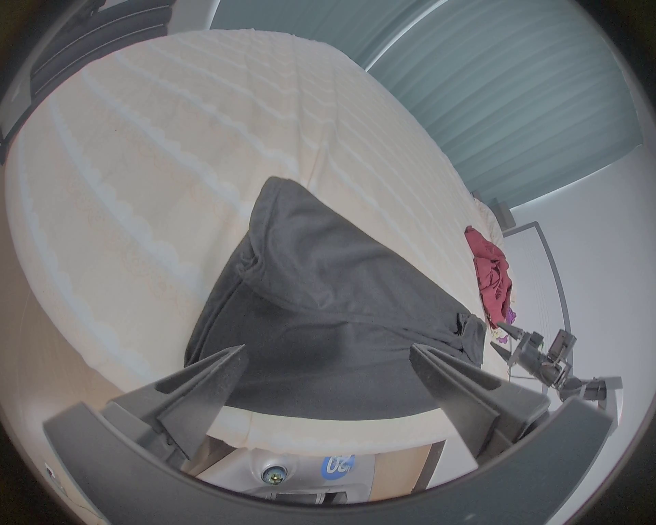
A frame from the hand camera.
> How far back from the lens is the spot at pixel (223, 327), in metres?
roughly 0.108 metres
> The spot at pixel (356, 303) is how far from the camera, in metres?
roughly 0.176 metres
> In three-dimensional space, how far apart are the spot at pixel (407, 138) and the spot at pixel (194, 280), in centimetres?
roughly 71.6 centimetres
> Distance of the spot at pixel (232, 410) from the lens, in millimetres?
roughly 98 millimetres
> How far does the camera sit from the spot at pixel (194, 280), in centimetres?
roughly 11.1 centimetres
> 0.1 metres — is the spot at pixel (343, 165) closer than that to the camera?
no
